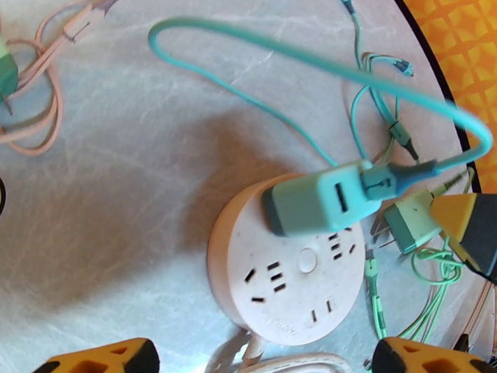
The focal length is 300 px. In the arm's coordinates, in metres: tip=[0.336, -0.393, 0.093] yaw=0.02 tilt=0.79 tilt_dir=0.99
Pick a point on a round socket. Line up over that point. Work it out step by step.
Round socket: pixel (285, 282)
Going straight down, the gripper lands at: (195, 307)
Error right in the picture ≈ 0.041 m
Error up in the picture ≈ 0.017 m
Picture right, in the arm's axes = (cos(yaw), sin(yaw)) = (cos(0.02), sin(0.02)) = (1.000, 0.020)
Picture up, in the arm's axes = (-sin(yaw), cos(yaw)) = (-0.020, 1.000)
Move = error right * picture right + error up * picture up = 0.041 * (1.000, 0.020) + 0.017 * (-0.020, 1.000) = (0.041, 0.018) m
Target = tip + move = (0.336, -0.393) + (0.041, 0.018) = (0.377, -0.375) m
Length of the move = sqrt(0.041^2 + 0.018^2) = 0.045 m
Lined up before moving (within 0.02 m)? 0.045 >= 0.02, so no
